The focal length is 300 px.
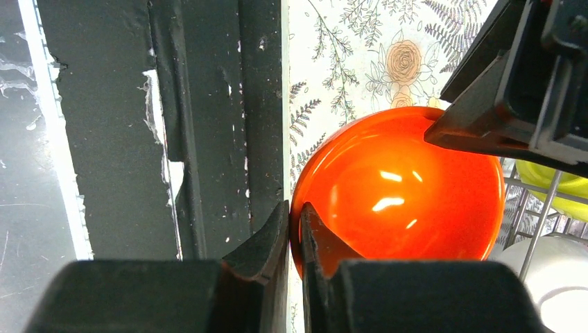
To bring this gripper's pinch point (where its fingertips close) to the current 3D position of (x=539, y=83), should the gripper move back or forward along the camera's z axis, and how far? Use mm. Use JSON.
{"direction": "back", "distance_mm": 77}

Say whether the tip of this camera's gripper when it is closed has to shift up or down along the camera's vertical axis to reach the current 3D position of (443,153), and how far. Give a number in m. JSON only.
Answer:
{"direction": "up", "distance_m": 0.027}

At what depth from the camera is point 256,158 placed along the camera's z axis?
251 millimetres

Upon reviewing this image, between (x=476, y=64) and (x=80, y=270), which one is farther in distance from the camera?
(x=476, y=64)

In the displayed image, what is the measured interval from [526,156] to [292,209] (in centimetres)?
9.8

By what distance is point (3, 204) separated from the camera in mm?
193

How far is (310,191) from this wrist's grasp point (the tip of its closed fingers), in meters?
0.015

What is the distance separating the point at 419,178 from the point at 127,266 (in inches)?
6.68

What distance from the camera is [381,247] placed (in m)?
0.183

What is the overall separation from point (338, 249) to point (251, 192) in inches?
6.99

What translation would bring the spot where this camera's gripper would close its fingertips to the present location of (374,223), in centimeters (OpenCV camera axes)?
(4.8, 1.4, 3.3)

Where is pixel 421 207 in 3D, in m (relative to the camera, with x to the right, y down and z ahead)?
(0.076, 0.022, 0.181)

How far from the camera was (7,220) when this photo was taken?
196 mm

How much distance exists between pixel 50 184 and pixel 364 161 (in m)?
0.206

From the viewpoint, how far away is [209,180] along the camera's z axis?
23.7 cm

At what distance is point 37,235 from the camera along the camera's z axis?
0.667ft

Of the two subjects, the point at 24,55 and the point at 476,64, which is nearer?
the point at 476,64

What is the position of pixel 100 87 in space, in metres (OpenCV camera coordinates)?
(-0.129, -0.054, 0.195)

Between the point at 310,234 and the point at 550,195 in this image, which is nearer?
the point at 310,234

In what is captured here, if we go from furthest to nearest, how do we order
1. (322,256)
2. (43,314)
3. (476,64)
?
(476,64) > (322,256) > (43,314)

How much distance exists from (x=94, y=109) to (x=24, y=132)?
42 millimetres

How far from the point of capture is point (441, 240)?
6.93 inches

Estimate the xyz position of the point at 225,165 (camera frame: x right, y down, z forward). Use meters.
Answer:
(-0.057, -0.004, 0.239)

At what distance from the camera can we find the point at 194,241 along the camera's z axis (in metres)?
0.244

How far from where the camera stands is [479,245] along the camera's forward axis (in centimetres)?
16.0

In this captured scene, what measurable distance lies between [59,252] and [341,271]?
0.828 ft

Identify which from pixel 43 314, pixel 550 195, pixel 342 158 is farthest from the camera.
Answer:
pixel 550 195
